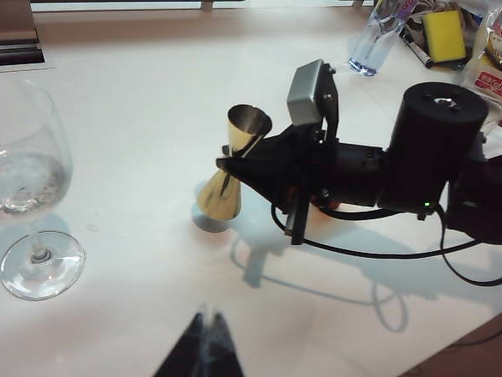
Are the gripper fingertips closer than 60 centimetres to the jigger at (221, 190)?
A) Yes B) No
A) Yes
